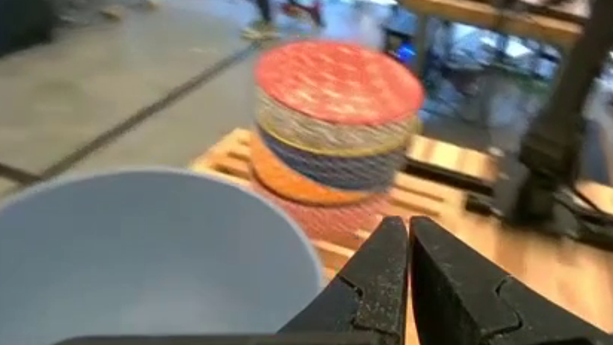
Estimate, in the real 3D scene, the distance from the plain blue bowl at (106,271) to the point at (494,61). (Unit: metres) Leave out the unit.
3.39
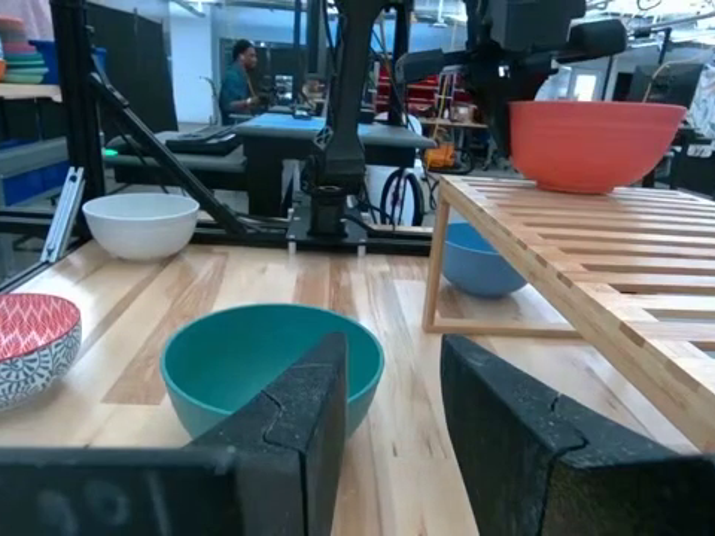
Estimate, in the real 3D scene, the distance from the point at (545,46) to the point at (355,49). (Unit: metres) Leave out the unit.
0.33
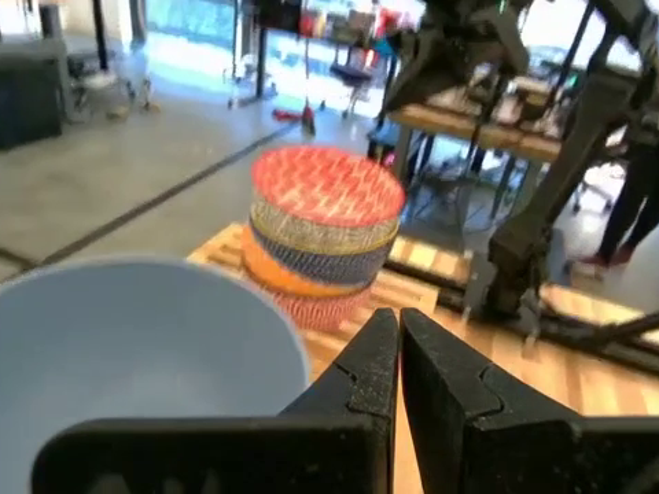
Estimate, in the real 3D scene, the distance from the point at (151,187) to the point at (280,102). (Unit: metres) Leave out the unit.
2.47
